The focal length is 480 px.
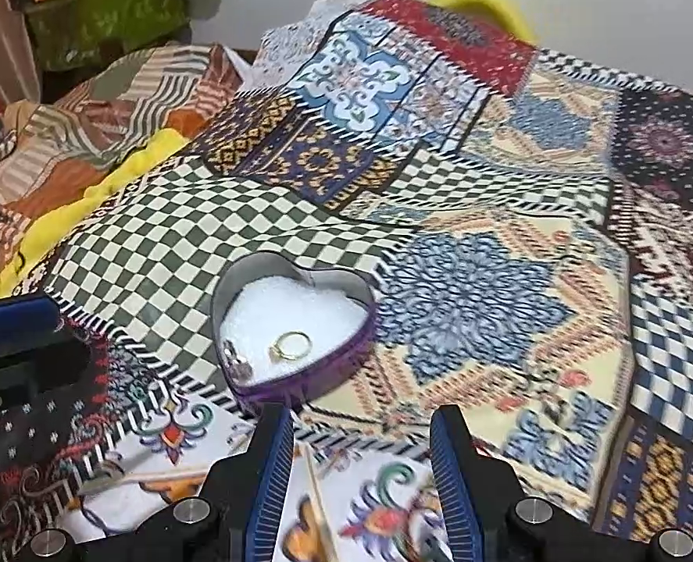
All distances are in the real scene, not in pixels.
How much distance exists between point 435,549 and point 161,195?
0.345 m

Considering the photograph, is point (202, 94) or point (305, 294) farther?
point (202, 94)

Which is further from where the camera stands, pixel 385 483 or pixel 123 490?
pixel 123 490

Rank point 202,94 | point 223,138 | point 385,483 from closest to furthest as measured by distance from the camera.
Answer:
point 385,483 → point 223,138 → point 202,94

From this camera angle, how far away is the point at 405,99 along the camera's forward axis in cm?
52.6

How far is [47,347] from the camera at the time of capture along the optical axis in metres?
0.131

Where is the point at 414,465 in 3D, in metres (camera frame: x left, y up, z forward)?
(-0.031, -0.084, 0.207)

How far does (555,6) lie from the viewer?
1.078m

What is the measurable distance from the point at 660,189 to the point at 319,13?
1.656ft

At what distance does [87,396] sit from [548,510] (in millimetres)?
276

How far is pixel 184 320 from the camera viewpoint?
1.053ft

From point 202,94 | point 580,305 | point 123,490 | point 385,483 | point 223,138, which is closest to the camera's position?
point 385,483

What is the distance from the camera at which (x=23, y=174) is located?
0.706m

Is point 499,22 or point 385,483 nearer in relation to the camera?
point 385,483

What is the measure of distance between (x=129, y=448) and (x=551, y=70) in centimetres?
72.7

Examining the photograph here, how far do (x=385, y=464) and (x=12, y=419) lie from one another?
244 millimetres

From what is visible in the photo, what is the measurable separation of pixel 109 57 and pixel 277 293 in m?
1.133

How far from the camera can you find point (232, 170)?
0.456 metres

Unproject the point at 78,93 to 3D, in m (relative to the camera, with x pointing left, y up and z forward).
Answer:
(0.657, 0.467, 0.990)

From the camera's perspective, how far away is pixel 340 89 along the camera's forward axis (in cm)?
52.0

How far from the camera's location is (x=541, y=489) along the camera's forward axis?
0.663 feet

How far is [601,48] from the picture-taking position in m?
1.095

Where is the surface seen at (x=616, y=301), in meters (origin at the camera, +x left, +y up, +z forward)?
(-0.179, -0.012, 0.284)
